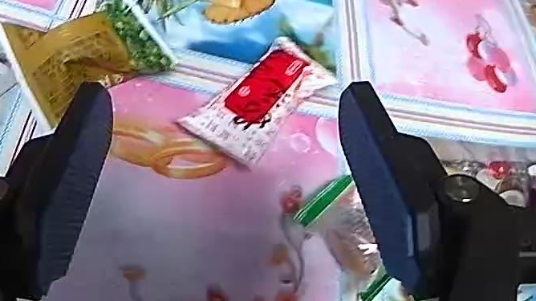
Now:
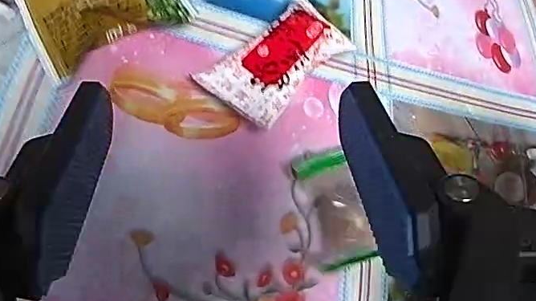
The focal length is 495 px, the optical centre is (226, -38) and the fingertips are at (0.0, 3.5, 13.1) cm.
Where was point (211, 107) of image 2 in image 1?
[197, 148]
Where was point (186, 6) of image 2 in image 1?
[168, 53]
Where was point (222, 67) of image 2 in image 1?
[206, 110]
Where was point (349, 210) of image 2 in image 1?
[342, 240]
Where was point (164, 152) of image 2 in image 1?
[154, 192]
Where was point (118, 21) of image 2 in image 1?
[103, 71]
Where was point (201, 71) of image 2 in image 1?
[186, 114]
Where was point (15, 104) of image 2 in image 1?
[11, 152]
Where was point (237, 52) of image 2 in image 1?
[220, 94]
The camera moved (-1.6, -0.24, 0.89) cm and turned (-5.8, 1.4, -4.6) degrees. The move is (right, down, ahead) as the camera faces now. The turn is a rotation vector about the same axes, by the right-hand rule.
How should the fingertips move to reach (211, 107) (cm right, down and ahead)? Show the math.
Same point in image 1: (197, 148)
Lens distortion: small
With the camera's turn undone = (197, 148) rotated by (5.8, -1.4, 4.6) degrees = (174, 90)
Disparity in x = 174 - 211 = -37 px
Pixels from centre = 174 - 226 = -52 px
Depth = (focal length * move right - pixels from centre * move ahead) / disparity = (495 * (-1.6) - (-52) * 0.89) / (-37) = (-792 - (-46.28)) / (-37) = -745.72 / (-37) = 20.2 cm
Right of the camera ~ -0.6 cm
Down from the camera ~ 6.1 cm
From the fingertips = (right, down, depth) - fingertips = (-0.6, 6.1, 20.2) - (0.0, 3.5, 13.1) = (-0.6, 2.6, 7.1) cm
Between the fingers? no
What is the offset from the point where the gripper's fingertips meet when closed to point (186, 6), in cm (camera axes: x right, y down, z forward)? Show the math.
Same point in image 1: (168, 53)
Lens distortion: small
With the camera's turn undone = (168, 53) rotated by (5.8, -1.4, 4.6) degrees = (151, -3)
Disparity in x = 151 - 186 = -35 px
Pixels from centre = 151 - 226 = -75 px
Depth = (focal length * move right - pixels from centre * move ahead) / disparity = (495 * (-1.6) - (-75) * 0.89) / (-35) = (-792 - (-66.75)) / (-35) = -725.25 / (-35) = 20.7 cm
Right of the camera = (x - centre x) * depth / focal length = (186 - 226) * 20.7 / 495 = -1.7 cm
Down from the camera = (y - centre y) * depth / focal length = (6 - (-38)) * 20.7 / 495 = 1.8 cm
From the fingertips = (right, down, depth) - fingertips = (-1.7, 1.8, 20.7) - (0.0, 3.5, 13.1) = (-1.7, -1.7, 7.6) cm
Between the fingers? no
